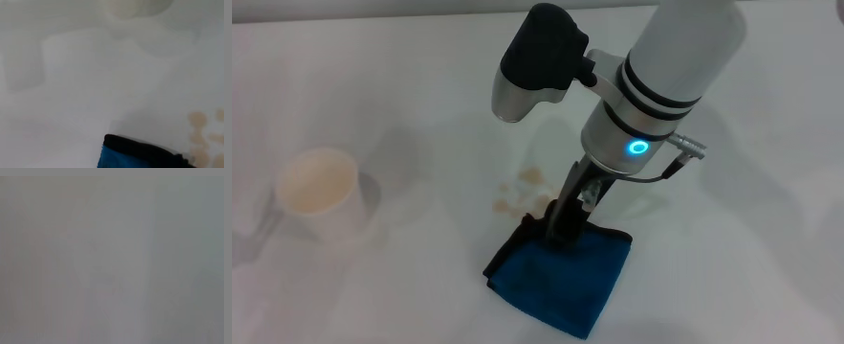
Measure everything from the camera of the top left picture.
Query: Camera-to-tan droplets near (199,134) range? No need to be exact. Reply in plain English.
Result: The tan droplets near (199,134) sit 0.19 meters from the camera.
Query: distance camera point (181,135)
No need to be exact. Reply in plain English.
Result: Point (181,135) lies at roughly 0.20 meters from the camera.
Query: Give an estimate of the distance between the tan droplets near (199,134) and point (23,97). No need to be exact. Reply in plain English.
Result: The Euclidean distance from the tan droplets near (199,134) to point (23,97) measures 0.18 meters.
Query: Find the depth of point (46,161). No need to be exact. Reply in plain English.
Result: Point (46,161) sits 0.21 meters from the camera.
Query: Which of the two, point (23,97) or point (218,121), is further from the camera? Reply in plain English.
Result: When point (23,97) and point (218,121) are compared by camera distance, the farther is point (23,97).
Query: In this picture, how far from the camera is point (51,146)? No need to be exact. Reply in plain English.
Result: The distance between the camera and point (51,146) comes out to 0.21 meters.
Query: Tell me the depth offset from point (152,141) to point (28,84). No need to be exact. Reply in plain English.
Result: Depth-wise, point (28,84) exceeds point (152,141) by 0.04 meters.
